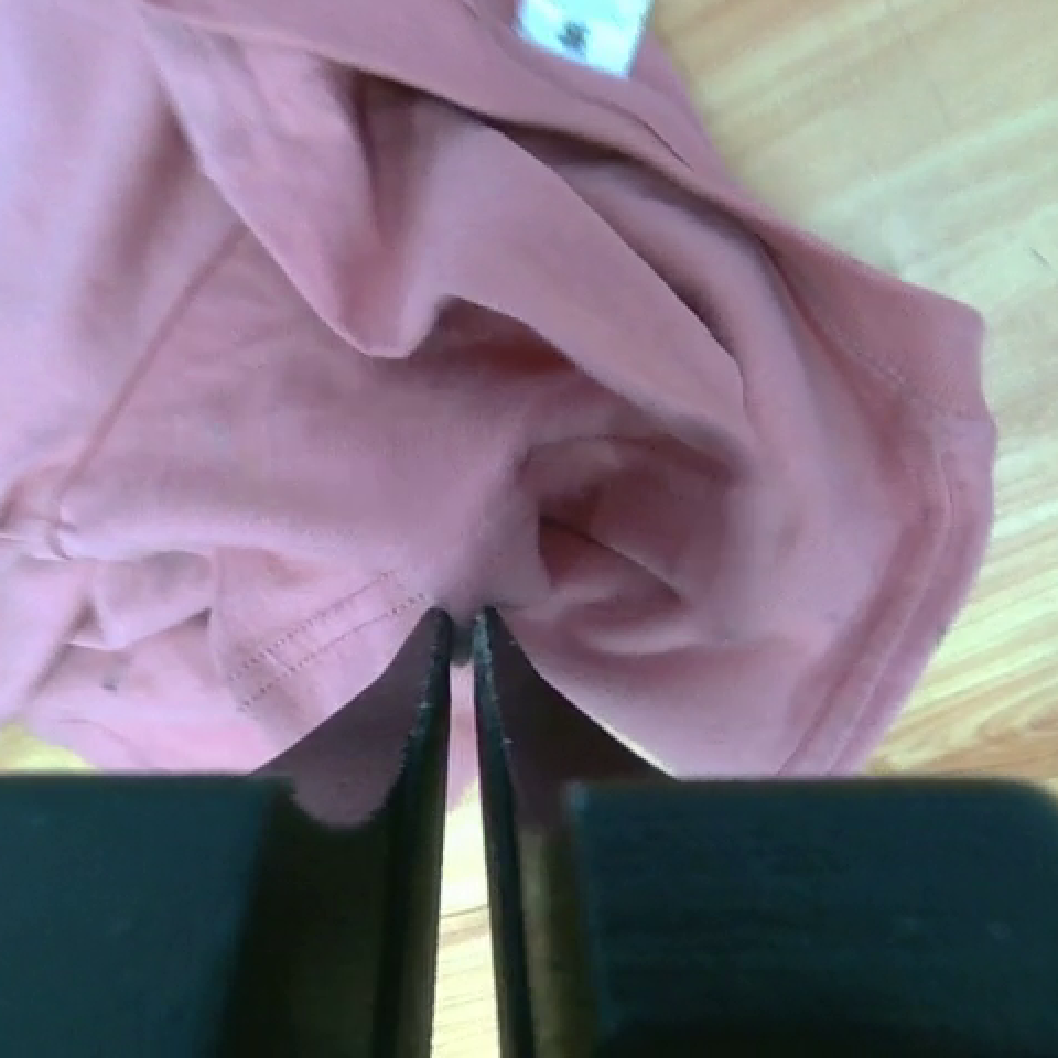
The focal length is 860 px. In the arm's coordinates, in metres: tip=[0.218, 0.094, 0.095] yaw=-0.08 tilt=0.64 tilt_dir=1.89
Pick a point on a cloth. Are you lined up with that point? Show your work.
Cloth: pixel (285, 325)
Going straight down, the gripper lands at: (500, 589)
Offset right in the picture ≈ -0.066 m
Offset up in the picture ≈ 0.050 m
Picture right, in the arm's axes = (cos(yaw), sin(yaw)) = (cos(-0.08), sin(-0.08)) = (0.997, -0.080)
Picture up, in the arm's axes = (-sin(yaw), cos(yaw)) = (0.080, 0.997)
Move = offset right × picture right + offset up × picture up = -0.066 × (0.997, -0.080) + 0.050 × (0.080, 0.997) = (-0.062, 0.055) m
Goal = tip + move = (0.218, 0.094) + (-0.062, 0.055) = (0.156, 0.149) m
Length of the move = √((-0.062)² + 0.055²) = 0.083 m
Lined up (within 0.02 m)? 0.083 ≥ 0.02, so no
